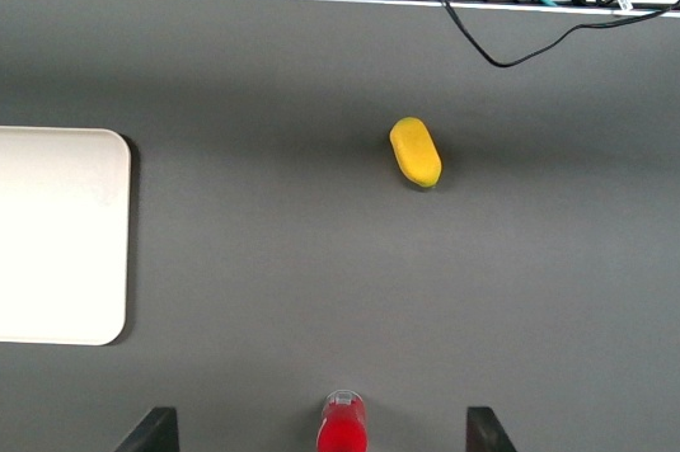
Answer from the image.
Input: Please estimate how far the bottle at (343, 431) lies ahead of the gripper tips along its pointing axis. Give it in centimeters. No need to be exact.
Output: 31
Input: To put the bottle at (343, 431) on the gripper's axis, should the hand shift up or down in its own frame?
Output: down
